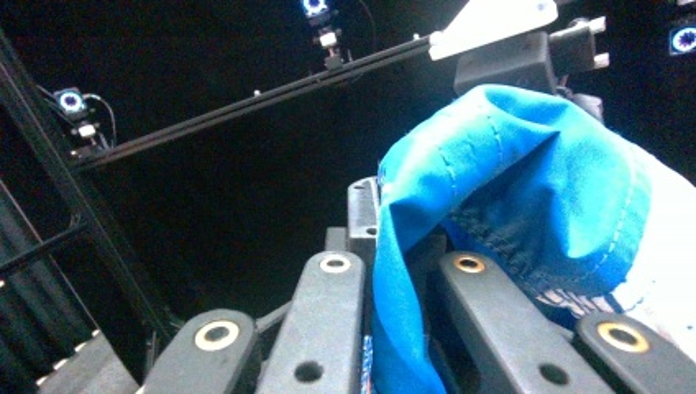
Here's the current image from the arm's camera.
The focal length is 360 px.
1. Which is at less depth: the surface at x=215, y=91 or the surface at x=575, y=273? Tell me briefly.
Looks like the surface at x=575, y=273.
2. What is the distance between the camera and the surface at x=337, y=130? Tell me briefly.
Close to 1129 mm.
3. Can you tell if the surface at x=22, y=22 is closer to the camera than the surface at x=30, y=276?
Yep
